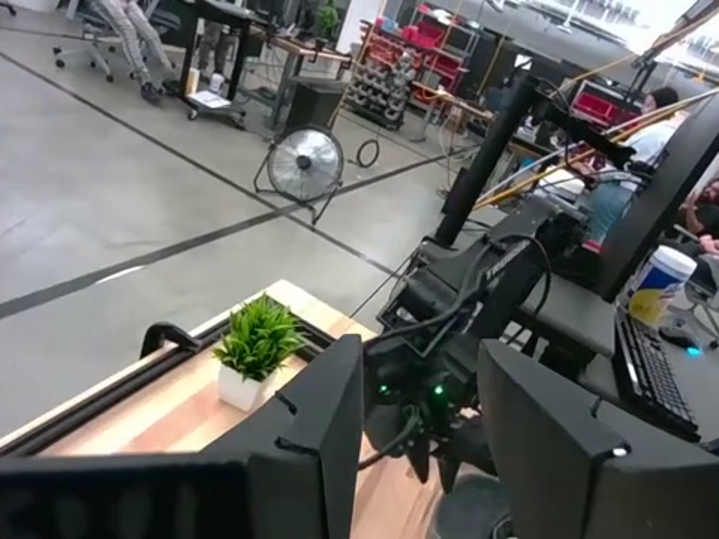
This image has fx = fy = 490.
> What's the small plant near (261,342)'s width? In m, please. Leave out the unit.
0.11
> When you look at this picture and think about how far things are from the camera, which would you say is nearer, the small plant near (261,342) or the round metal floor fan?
small plant
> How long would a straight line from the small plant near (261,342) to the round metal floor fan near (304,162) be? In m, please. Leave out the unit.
2.84
